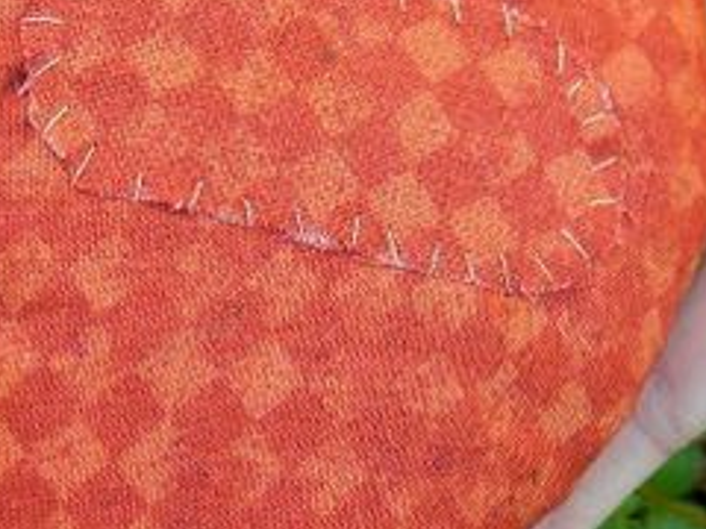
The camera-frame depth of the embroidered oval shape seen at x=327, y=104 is 29.9 centimeters.
